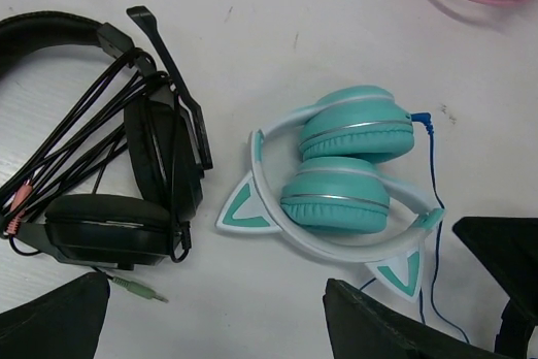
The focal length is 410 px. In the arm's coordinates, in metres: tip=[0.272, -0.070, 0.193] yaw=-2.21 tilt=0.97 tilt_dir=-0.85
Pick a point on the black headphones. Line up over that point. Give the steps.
Black headphones: at (107, 231)
Spot straight below the gripper: (155, 273)
Offset right in the image: about -0.037 m
Offset up in the image: about 0.028 m
Image right, in the arm's axes = (cos(yaw), sin(yaw)) = (cos(-2.21), sin(-2.21)) = (-0.597, -0.803)
Image up, in the arm's axes = (-sin(yaw), cos(yaw)) = (0.803, -0.597)
Move = offset right * image right + offset up * image up = -0.037 * (-0.597, -0.803) + 0.028 * (0.803, -0.597) = (0.045, 0.013) m
New position = tip + move = (0.272, -0.070) + (0.045, 0.013) = (0.317, -0.057) m
Distance to move = sqrt(0.045^2 + 0.013^2) = 0.047 m
Lined up before the move (within 0.02 m)? 0.047 >= 0.02, so no
